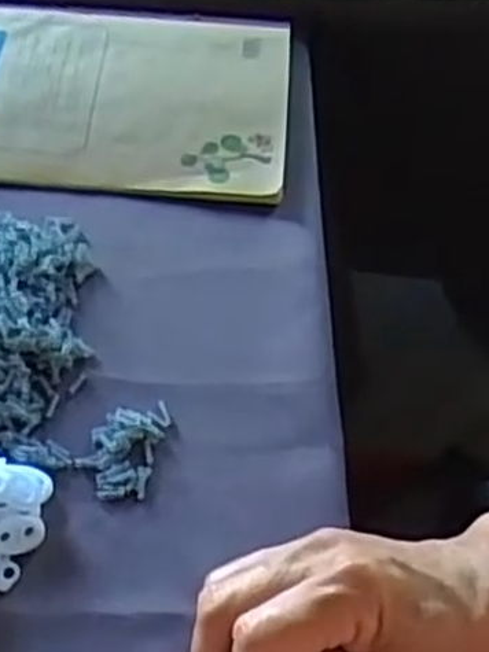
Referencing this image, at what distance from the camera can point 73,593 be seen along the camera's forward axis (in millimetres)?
387

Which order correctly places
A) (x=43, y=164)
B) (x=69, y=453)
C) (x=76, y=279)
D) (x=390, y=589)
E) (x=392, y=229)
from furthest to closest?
(x=392, y=229) → (x=43, y=164) → (x=76, y=279) → (x=69, y=453) → (x=390, y=589)

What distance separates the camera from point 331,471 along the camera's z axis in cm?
43.0

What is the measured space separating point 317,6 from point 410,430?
0.591m

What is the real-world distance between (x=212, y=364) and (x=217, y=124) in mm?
154

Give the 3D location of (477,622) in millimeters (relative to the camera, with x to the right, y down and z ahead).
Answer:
(81, 104, 343)

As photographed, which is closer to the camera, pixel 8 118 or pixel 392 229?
pixel 8 118

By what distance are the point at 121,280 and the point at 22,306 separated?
0.186 feet

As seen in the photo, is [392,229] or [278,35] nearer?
[278,35]

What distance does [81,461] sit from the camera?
426mm

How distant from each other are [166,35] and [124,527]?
1.072 ft

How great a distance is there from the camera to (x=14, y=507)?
1.310 ft

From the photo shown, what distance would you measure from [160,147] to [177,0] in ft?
0.434

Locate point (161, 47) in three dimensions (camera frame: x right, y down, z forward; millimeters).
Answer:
(-50, -167, 600)

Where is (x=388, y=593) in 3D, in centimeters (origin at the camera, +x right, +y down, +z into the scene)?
(4.8, 9.0, 32.8)

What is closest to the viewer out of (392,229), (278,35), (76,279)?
(76,279)

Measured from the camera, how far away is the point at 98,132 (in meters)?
0.550

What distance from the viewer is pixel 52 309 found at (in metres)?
0.473

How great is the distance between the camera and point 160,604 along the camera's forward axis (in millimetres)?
388

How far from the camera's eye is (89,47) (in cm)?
58.4

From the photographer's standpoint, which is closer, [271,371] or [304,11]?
[271,371]

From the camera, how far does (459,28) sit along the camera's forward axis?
0.650 meters
